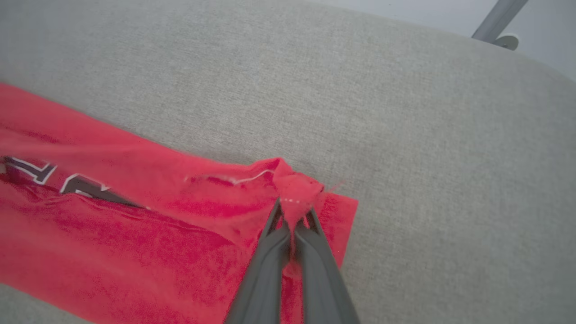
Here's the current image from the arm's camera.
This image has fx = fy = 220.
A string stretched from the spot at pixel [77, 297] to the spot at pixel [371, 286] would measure twenty centimetres.
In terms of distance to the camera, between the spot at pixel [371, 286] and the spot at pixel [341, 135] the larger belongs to the spot at pixel [341, 135].
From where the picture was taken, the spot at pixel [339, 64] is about twenty-two centimetres away.
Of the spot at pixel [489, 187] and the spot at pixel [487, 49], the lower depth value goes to the spot at pixel [489, 187].
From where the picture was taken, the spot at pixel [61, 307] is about fourteen centimetres away.
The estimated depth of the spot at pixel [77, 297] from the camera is fourteen centimetres.
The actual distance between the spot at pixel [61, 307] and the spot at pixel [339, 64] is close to thirty centimetres.
